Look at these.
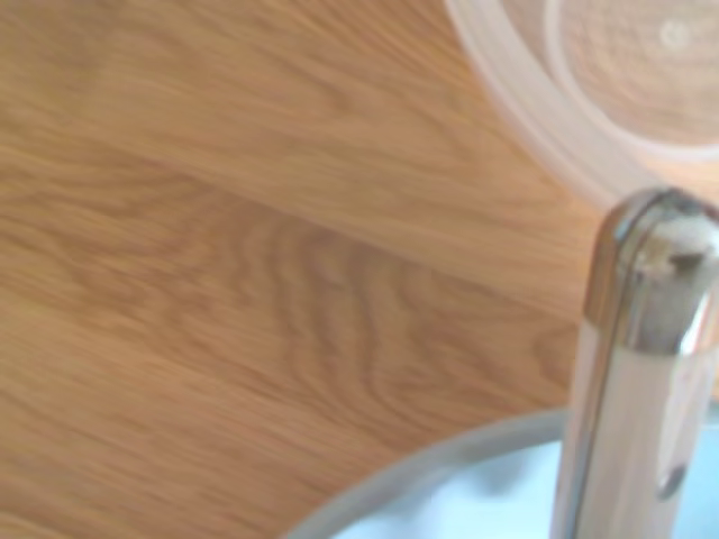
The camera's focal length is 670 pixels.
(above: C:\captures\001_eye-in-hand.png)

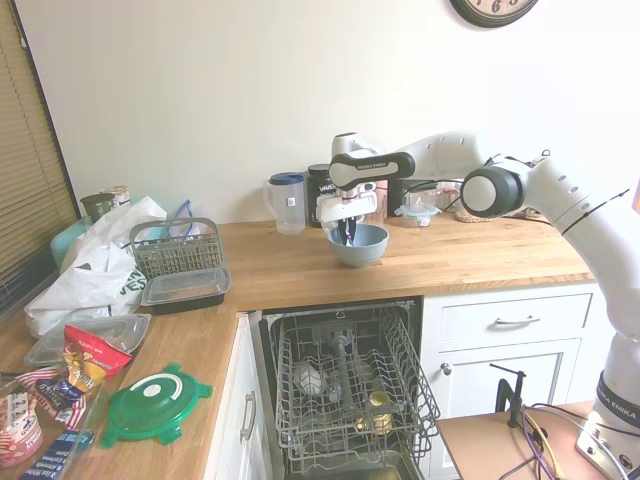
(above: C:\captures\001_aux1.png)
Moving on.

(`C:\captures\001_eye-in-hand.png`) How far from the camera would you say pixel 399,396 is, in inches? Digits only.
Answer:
7.5
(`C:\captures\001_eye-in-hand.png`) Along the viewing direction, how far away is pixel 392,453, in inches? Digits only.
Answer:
7.5
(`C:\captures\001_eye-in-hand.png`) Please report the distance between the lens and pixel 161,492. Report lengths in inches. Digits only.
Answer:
7.4
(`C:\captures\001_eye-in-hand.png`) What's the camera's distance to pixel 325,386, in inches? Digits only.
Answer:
7.5
